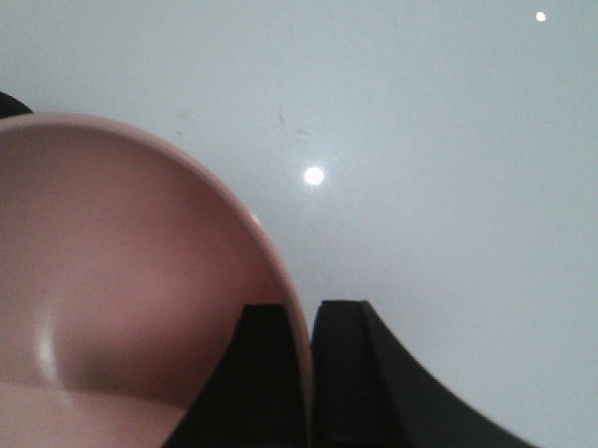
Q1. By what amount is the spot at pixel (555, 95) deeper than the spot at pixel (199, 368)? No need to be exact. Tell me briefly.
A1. Around 20 centimetres deeper.

